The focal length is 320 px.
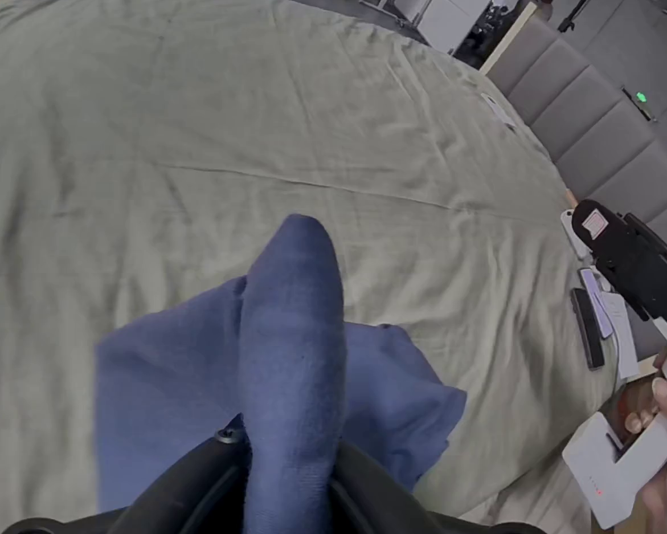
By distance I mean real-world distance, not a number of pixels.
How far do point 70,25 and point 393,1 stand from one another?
4.32m

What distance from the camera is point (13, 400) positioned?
5.48 inches

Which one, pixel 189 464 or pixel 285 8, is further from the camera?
pixel 285 8

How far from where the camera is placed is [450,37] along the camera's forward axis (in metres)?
2.34

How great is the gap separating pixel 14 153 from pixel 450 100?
86.0 centimetres

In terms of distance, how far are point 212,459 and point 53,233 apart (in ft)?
0.86

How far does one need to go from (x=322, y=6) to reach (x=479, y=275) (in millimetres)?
3007

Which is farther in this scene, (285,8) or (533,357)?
(285,8)

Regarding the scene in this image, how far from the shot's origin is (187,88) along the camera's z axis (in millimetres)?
364

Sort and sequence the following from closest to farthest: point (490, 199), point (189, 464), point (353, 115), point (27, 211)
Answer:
point (189, 464)
point (27, 211)
point (353, 115)
point (490, 199)

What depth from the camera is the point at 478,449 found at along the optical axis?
0.30 m

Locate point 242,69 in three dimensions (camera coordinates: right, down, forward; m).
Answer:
(-0.130, -0.312, 0.434)

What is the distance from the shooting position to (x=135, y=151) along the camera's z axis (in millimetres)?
283

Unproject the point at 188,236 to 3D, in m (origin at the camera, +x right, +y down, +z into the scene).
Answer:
(-0.127, -0.028, 0.267)

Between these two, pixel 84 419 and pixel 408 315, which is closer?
pixel 84 419

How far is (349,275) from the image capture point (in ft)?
1.06

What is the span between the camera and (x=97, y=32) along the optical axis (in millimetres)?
363

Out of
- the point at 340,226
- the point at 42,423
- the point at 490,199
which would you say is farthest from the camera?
the point at 490,199

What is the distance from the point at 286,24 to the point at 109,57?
42.0 centimetres

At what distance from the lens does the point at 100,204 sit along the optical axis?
0.24 metres

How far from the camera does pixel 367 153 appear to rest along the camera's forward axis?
439mm

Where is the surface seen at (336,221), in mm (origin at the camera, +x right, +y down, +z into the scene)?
(4, -49, 351)

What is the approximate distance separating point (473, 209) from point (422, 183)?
0.343ft
